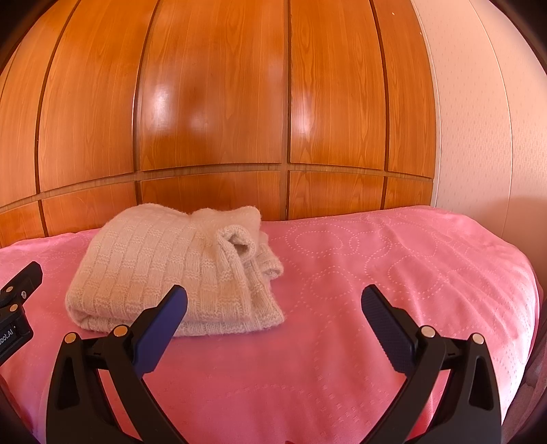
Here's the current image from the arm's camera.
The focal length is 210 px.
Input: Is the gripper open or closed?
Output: The gripper is open.
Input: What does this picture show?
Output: A folded beige knitted item lies on a pink cover in front of curved wooden panels, with black gripper fingers in the foreground.
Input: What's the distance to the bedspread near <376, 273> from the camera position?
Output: 294 millimeters
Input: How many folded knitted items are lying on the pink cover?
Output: Just one.
